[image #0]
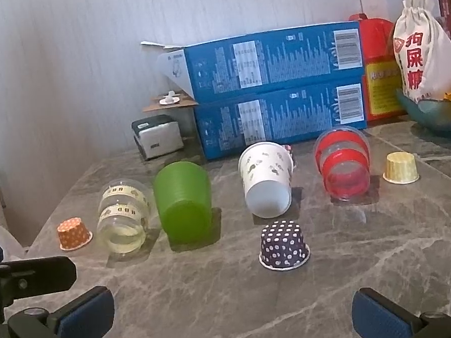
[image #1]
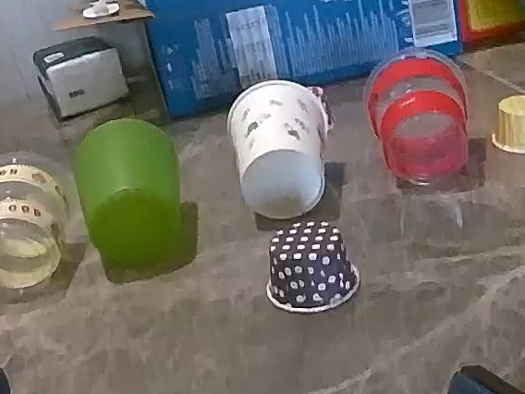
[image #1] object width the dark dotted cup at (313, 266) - 4.4 cm
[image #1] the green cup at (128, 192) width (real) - 6.1 cm
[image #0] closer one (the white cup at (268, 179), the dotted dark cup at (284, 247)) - The dotted dark cup
